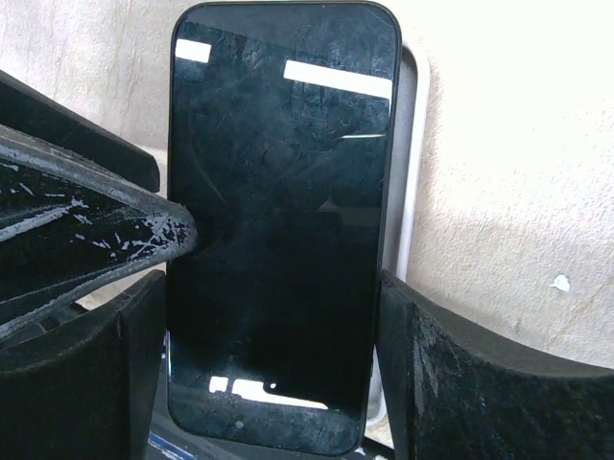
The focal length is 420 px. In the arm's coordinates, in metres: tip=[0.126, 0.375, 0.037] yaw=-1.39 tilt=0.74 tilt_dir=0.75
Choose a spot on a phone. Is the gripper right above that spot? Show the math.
Phone: at (286, 66)
Where the gripper would land: (270, 279)
Offset right in the picture ≈ 0.008 m
Offset up in the picture ≈ 0.071 m
Picture right, in the arm's axes = (cos(yaw), sin(yaw)) = (cos(-1.39), sin(-1.39)) = (0.180, -0.984)
Picture up, in the arm's axes = (-sin(yaw), cos(yaw)) = (0.984, 0.180)
Move = offset right × picture right + offset up × picture up = 0.008 × (0.180, -0.984) + 0.071 × (0.984, 0.180) = (0.071, 0.005) m
Target = tip + move = (0.126, 0.375) + (0.071, 0.005) = (0.197, 0.380) m
Length of the move = √(0.071² + 0.005²) = 0.071 m
Lined up (within 0.02 m)? 0.071 ≥ 0.02, so no
